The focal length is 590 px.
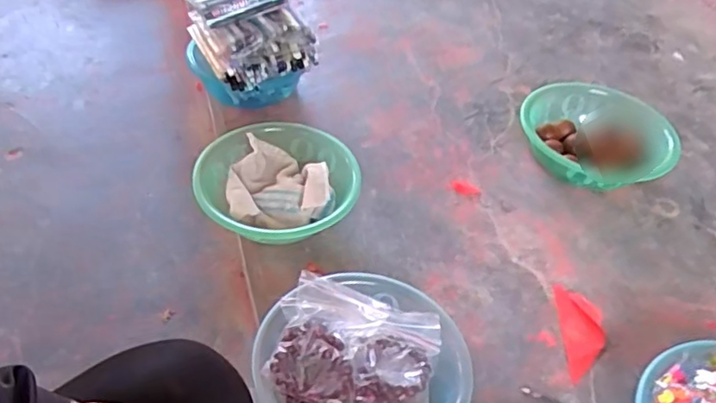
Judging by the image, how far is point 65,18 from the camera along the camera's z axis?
171.6 cm

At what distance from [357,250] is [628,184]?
17.25 inches

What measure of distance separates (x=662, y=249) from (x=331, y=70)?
0.67 meters

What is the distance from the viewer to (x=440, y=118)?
1.10 m

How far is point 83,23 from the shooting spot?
1.67 m

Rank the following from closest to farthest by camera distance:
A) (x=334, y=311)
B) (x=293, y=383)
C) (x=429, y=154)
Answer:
(x=293, y=383), (x=334, y=311), (x=429, y=154)

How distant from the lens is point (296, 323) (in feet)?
2.25

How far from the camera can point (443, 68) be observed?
120.5cm

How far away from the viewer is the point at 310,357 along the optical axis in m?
0.66

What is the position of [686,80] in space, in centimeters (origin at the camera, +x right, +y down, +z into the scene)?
(64.5, -23.5, 126.5)

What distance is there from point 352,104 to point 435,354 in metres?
0.55

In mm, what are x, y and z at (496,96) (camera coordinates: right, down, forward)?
(252, -192, 1142)

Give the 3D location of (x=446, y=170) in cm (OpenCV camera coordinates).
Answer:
(14.1, -4.9, 98.5)

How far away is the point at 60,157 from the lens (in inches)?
47.57

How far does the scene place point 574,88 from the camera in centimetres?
108.1

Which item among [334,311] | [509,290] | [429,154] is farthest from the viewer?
[429,154]

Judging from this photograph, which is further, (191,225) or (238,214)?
(191,225)

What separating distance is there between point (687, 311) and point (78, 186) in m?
1.06

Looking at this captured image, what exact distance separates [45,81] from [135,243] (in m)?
0.69

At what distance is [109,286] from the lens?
1000 millimetres

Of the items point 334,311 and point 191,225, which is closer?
point 334,311

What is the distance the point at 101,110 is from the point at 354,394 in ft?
3.32

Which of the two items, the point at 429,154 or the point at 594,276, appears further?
the point at 429,154
